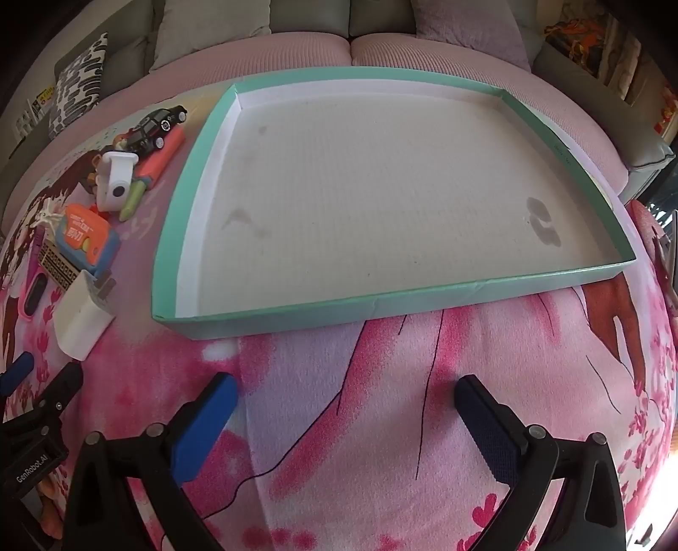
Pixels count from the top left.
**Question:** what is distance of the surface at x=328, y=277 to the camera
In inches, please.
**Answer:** 4.7 in

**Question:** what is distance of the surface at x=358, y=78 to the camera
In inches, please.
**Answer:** 7.1 in

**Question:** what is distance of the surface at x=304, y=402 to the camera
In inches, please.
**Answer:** 3.9 in

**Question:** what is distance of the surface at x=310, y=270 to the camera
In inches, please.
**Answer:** 4.7 in

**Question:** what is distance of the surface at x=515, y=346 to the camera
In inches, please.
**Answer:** 4.2 in

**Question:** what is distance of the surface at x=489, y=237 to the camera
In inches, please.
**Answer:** 5.0 in

